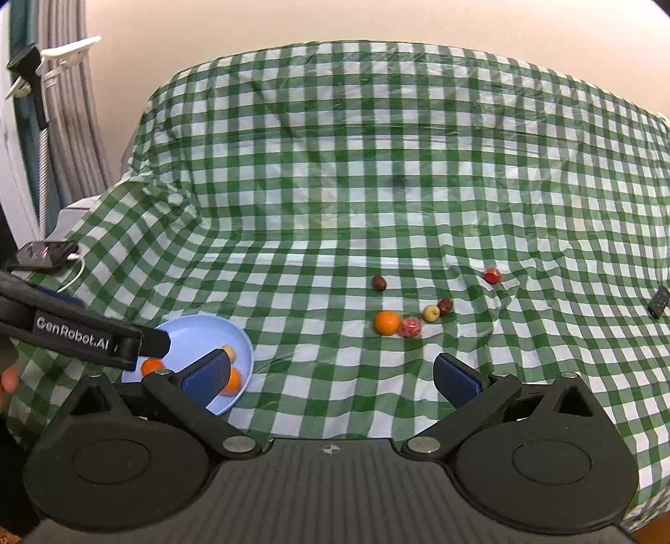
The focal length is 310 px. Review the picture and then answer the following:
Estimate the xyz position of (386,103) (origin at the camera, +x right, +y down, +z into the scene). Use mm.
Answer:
(120, -384, 598)

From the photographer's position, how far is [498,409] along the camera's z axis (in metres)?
0.068

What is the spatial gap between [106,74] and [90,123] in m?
0.189

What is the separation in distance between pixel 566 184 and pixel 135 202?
3.218 feet

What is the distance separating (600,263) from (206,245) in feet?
2.996

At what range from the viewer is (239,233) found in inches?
27.51

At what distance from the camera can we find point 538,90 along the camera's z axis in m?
0.528

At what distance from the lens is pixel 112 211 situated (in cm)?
50.2

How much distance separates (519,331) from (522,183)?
377 mm

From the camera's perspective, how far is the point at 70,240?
41.7 cm

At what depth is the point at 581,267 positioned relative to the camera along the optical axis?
523 millimetres

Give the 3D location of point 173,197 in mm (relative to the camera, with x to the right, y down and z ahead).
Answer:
(-350, -184, 616)

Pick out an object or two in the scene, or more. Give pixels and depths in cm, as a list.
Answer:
- loose orange [386,322]: 45.7 cm
- plate [197,335]: 45.5 cm

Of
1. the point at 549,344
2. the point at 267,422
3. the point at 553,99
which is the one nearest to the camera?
the point at 267,422

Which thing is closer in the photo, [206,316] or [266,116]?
[206,316]

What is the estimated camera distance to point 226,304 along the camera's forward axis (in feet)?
1.733

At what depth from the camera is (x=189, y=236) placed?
667 mm

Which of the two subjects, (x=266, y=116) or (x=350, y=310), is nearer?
(x=350, y=310)
